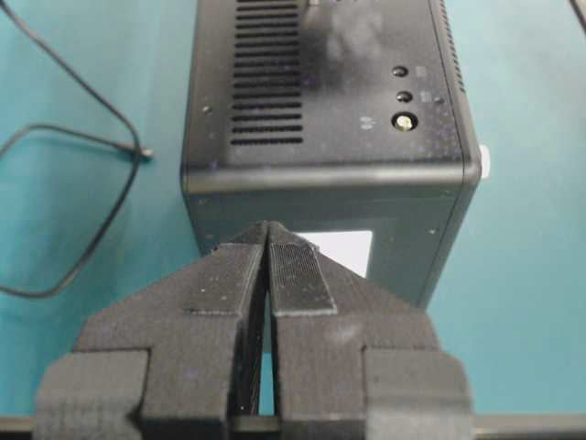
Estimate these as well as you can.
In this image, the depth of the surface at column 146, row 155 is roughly 494 mm.
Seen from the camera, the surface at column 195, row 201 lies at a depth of 242 mm.
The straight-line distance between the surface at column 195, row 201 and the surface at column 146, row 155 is 268 mm.
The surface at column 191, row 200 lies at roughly 241 mm from the camera.
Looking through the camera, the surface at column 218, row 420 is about 73 mm away.
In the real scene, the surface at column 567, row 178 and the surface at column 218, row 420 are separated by 464 mm, point to point.
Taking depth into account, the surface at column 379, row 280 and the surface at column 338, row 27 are 128 mm apart.
